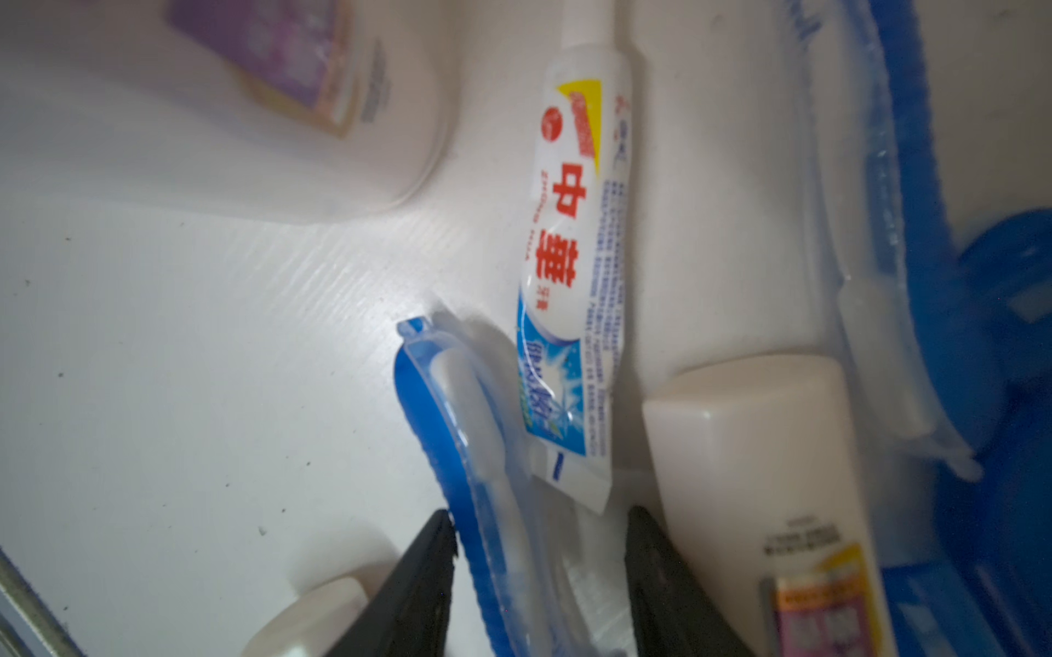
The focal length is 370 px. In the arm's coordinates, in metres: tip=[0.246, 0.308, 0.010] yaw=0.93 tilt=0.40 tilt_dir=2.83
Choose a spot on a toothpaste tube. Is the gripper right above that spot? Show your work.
Toothpaste tube: pixel (575, 238)
Where the gripper would land: (537, 531)
Error right in the image ≈ 0.009 m
Error up in the image ≈ 0.069 m
Image right, in the arm's axes = (cos(yaw), sin(yaw)) = (cos(0.93), sin(0.93)) = (0.598, 0.802)
Image up, in the arm's axes = (-sin(yaw), cos(yaw)) = (-0.802, 0.598)
Move = error right × image right + error up × image up = 0.009 × (0.598, 0.802) + 0.069 × (-0.802, 0.598) = (-0.050, 0.048) m
Goal = tip + move = (0.246, 0.308) + (-0.050, 0.048) = (0.196, 0.356) m
Distance to move = √((-0.050)² + 0.048²) = 0.069 m
Lined up (within 0.02 m)? 0.069 ≥ 0.02, so no
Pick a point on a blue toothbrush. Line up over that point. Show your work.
Blue toothbrush: pixel (455, 409)
Where the gripper would land: (537, 531)
Error right in the image ≈ -0.017 m
Error up in the image ≈ 0.034 m
Image right, in the arm's axes = (cos(yaw), sin(yaw)) = (cos(0.93), sin(0.93)) = (0.598, 0.802)
Image up, in the arm's axes = (-sin(yaw), cos(yaw)) = (-0.802, 0.598)
Move = error right × image right + error up × image up = -0.017 × (0.598, 0.802) + 0.034 × (-0.802, 0.598) = (-0.037, 0.007) m
Goal = tip + move = (0.246, 0.308) + (-0.037, 0.007) = (0.209, 0.315) m
Distance to move = √((-0.037)² + 0.007²) = 0.038 m
Lined up before the move (within 0.02 m)? 0.038 ≥ 0.02, so no
